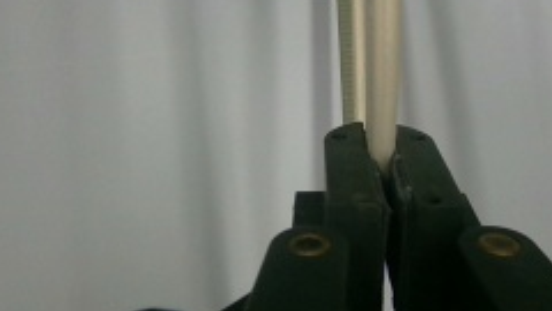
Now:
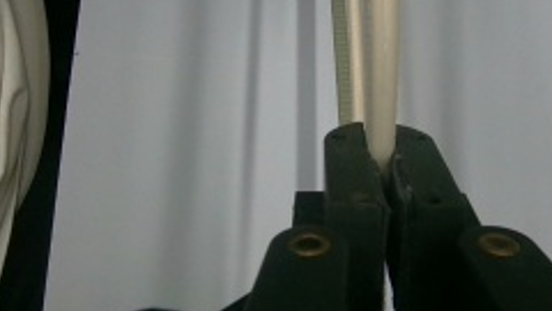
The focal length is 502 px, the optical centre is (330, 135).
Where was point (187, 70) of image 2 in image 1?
[53, 75]
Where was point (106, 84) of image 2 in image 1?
out of view
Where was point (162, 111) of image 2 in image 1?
[31, 124]
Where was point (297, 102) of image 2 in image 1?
[177, 92]
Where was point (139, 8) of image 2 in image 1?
out of view
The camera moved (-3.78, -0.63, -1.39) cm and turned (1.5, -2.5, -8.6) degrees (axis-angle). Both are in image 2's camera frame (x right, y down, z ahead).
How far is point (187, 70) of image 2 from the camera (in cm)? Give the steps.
In image 1: (53, 75)
Lens distortion: small
With the camera's turn undone = (53, 75) rotated by (-1.5, 2.5, 8.6) degrees = (92, 51)
Disparity in x = 92 − 187 = -95 px
Pixels from centre = 92 − 330 = -238 px
Depth = (focal length × move right − pixels from centre × move ahead) / disparity = (502 × (-3.78) − (-238) × (-1.39)) / (-95) = (-1897.56 − 330.82) / (-95) = -2228.38 / (-95) = 23.5 cm
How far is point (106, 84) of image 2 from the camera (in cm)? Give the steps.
In image 1: out of view, so can't triangulate
Depth by eye ≈ 23.0 cm
